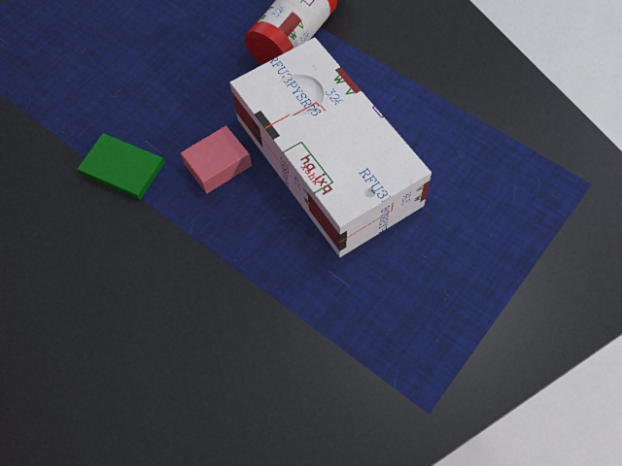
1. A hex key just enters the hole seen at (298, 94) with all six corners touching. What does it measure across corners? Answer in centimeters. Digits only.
4.6
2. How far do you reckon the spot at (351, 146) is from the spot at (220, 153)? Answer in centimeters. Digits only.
12.7
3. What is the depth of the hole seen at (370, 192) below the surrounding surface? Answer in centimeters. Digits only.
0.3
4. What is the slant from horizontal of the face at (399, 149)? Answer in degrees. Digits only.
0
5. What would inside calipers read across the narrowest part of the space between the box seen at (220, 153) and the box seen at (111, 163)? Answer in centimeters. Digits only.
1.9
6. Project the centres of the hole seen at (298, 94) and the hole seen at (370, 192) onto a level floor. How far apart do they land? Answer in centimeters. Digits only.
11.9
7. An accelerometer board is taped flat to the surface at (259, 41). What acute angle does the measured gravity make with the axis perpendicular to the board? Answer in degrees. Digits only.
90
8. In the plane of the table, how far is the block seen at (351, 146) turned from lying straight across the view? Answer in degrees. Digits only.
57
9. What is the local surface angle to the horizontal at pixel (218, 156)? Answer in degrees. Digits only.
0
